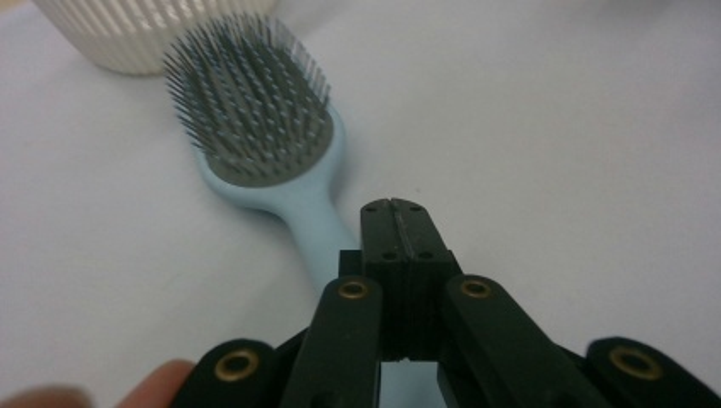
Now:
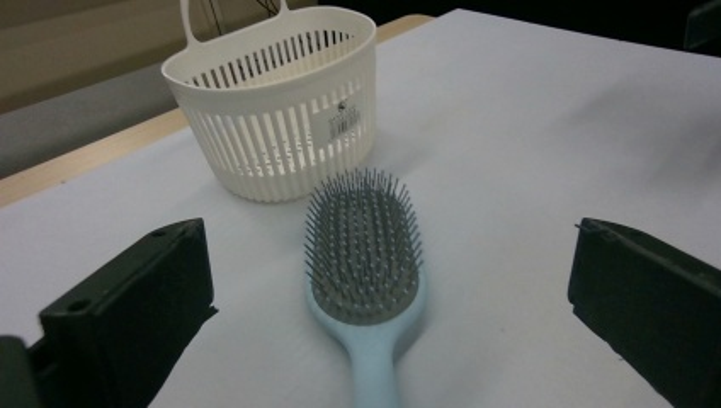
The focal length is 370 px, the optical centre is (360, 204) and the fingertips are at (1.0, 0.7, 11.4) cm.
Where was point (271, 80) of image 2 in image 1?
out of view
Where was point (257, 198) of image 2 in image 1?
[131, 69]
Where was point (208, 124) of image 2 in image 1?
out of view
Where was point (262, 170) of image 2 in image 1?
[121, 29]
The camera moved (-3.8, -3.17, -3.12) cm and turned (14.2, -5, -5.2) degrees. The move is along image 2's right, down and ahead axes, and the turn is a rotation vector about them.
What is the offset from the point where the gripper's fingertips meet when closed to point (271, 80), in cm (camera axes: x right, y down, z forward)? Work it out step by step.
Match in image 1: out of view, so can't triangulate
Depth ≈ 33.0 cm
Right of the camera = (x - centre x) × depth / focal length = (271 - 360) × 33.0 / 370 = -7.9 cm
Down from the camera = (y - centre y) × depth / focal length = (80 - 204) × 33.0 / 370 = -11.1 cm
From the fingertips = (right, down, depth) - fingertips = (-7.9, -11.1, 33.0) - (1.0, 0.7, 11.4) = (-8.9, -11.8, 21.6) cm
Is that point where the fingertips would close? no
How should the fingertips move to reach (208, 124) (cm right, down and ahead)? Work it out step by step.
Match in image 1: out of view, so can't triangulate
Depth ≈ 24.4 cm
Right of the camera = (x - centre x) × depth / focal length = (208 - 360) × 24.4 / 370 = -10.0 cm
Down from the camera = (y - centre y) × depth / focal length = (124 - 204) × 24.4 / 370 = -5.3 cm
From the fingertips = (right, down, depth) - fingertips = (-10.0, -5.3, 24.4) - (1.0, 0.7, 11.4) = (-11.0, -6.0, 13.0) cm
Is that point where the fingertips would close? no
